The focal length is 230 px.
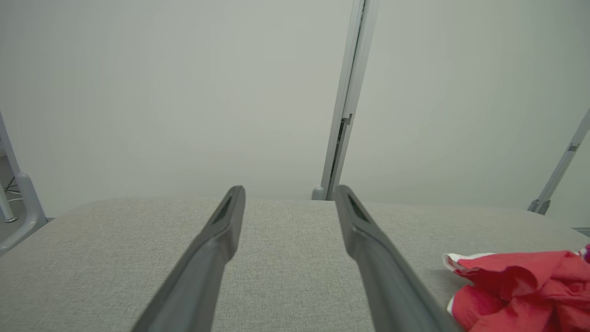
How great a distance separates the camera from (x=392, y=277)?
6.3cm

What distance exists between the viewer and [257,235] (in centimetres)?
32.1

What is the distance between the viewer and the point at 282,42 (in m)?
0.603

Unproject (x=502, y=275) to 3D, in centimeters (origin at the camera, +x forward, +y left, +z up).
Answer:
(20.7, -19.8, -9.5)

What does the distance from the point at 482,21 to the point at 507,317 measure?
0.826m

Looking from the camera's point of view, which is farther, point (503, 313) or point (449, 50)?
point (449, 50)

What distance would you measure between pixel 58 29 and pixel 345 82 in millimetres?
760

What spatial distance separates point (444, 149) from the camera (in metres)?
0.791

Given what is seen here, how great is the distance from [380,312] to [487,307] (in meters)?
0.244

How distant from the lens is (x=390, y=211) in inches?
17.69

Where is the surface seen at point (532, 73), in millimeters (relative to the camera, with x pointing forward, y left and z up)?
(717, -801, 352)

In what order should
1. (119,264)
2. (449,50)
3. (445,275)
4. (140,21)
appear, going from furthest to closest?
1. (449,50)
2. (140,21)
3. (445,275)
4. (119,264)

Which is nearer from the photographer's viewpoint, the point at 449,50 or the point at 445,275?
the point at 445,275

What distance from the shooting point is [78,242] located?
0.282 meters

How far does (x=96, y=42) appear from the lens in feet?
1.773

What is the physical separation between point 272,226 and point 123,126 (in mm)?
582

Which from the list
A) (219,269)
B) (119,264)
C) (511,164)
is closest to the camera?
(219,269)

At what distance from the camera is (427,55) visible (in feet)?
2.160

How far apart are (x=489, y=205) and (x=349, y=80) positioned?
2.659 feet

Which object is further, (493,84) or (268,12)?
(493,84)

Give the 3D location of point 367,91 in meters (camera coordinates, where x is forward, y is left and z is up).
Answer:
(0.683, -0.219, 0.259)

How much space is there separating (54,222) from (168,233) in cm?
19.8

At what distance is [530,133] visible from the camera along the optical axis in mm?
808
